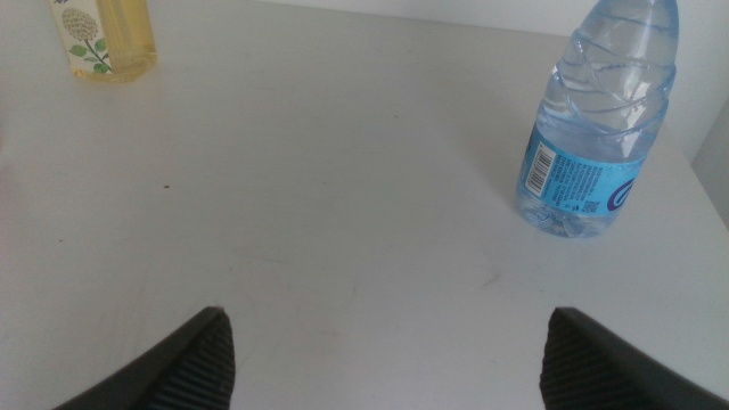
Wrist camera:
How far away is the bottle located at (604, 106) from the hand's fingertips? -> I'd put it at 0.204 metres.
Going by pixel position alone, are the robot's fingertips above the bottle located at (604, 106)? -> No.
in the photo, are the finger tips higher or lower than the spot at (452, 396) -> The finger tips are higher in the photo.
